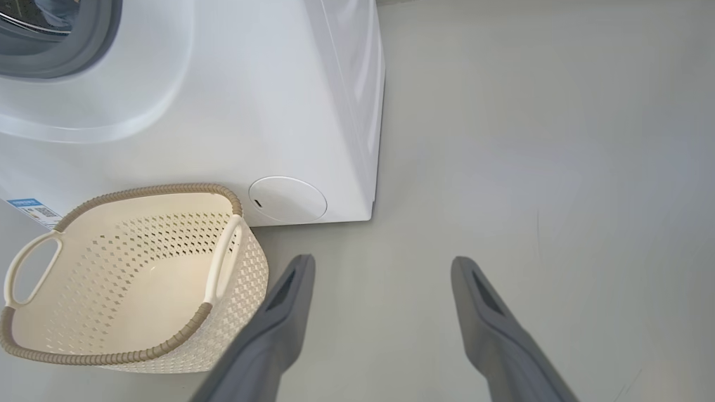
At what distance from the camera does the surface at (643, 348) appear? About 33.7 cm
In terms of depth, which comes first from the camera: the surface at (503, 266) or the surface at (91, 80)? The surface at (91, 80)
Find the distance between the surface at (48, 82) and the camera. About 36.9 cm
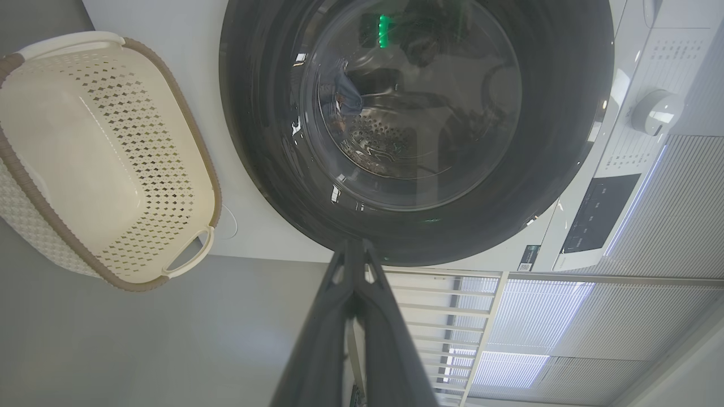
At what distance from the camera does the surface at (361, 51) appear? About 36.6 cm
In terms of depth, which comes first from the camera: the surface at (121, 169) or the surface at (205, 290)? The surface at (121, 169)
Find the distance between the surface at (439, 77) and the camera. About 37.0 cm
